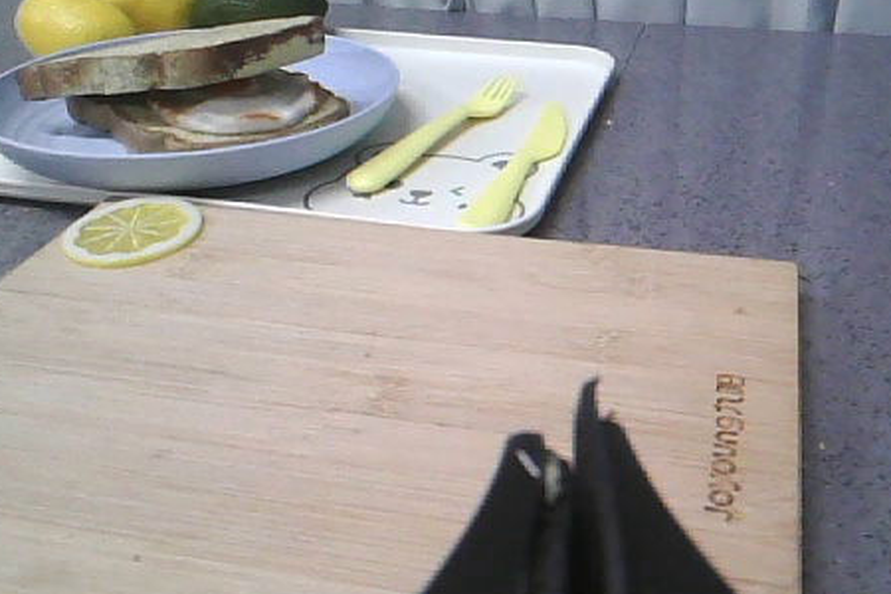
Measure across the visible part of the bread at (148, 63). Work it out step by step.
Physical size: about 16.4 cm
Edge pixels: (19, 81), (323, 41)
Size in the image = sqrt((323 - 19)^2 + (81 - 41)^2) = 307 px
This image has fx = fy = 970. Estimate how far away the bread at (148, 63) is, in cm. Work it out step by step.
Depth = focal length * physical size / size in the image = 970 * 16.4 / 307 = 51.8 cm
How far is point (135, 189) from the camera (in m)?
0.48
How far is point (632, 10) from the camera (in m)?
0.76
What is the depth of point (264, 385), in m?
0.35
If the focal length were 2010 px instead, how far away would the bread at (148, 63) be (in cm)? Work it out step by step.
Depth = focal length * physical size / size in the image = 2010 * 16.4 / 307 = 107.4 cm
